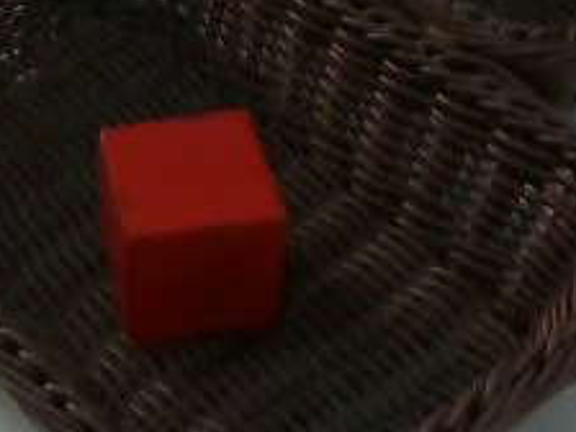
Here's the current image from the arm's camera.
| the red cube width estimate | 5.6 centimetres |
